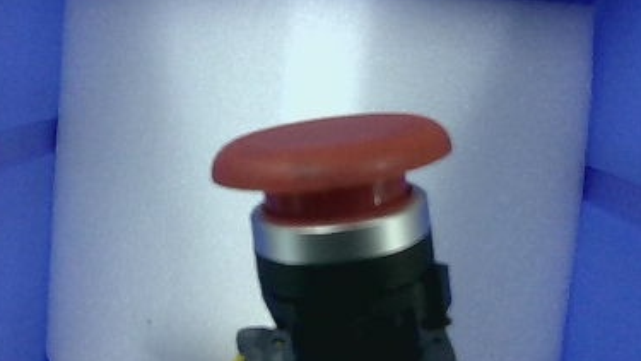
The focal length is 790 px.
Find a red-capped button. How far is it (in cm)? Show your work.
Pixel: (325, 170)
Edges: (214, 180), (434, 160)
Span in the image = √((434 − 214)² + (180 − 160)²) = 221 px
Real span ≈ 3.9 cm
Distance = focal length × real span ÷ span in the image = 790 × 3.9 ÷ 221 = 13.9 cm
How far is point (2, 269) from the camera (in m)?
0.226
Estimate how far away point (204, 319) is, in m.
0.270
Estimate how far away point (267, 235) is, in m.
0.137
